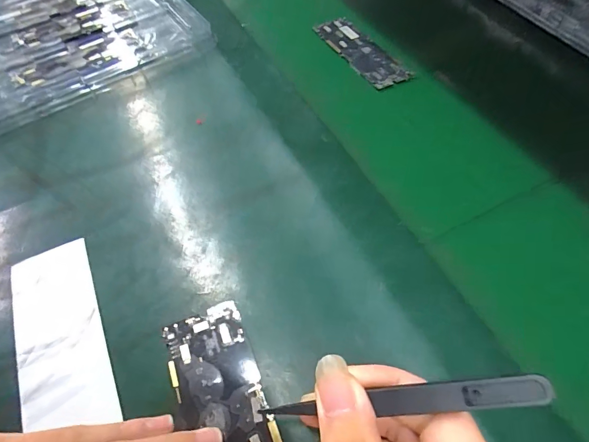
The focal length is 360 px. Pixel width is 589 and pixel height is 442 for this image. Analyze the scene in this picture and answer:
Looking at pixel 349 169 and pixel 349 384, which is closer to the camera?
pixel 349 384

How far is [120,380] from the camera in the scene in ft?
0.646

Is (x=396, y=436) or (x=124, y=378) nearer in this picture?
(x=396, y=436)

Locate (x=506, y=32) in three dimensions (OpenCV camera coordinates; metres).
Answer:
(0.258, -0.228, 0.429)

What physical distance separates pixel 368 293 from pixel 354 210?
63 mm

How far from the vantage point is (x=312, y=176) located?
27.3cm

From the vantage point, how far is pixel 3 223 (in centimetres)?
26.3

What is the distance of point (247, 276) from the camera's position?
0.788 ft

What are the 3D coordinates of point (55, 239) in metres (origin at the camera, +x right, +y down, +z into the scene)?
(-0.166, 0.013, 0.251)

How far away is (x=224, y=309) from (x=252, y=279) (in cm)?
3.0

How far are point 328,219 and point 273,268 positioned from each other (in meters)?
0.052

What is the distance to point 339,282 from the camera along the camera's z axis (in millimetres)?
227

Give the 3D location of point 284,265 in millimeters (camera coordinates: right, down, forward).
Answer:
(-6, 30, 239)

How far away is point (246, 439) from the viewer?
180 millimetres

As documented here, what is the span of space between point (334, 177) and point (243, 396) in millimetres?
160

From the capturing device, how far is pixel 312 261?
236mm

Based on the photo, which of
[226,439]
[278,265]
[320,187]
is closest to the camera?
[226,439]

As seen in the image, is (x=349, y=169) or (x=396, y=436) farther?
(x=349, y=169)

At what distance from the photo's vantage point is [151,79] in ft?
1.248

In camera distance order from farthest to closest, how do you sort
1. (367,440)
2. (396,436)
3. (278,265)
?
(278,265), (396,436), (367,440)

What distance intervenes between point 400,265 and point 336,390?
111 mm

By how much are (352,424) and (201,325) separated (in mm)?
113

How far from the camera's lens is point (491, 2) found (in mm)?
446
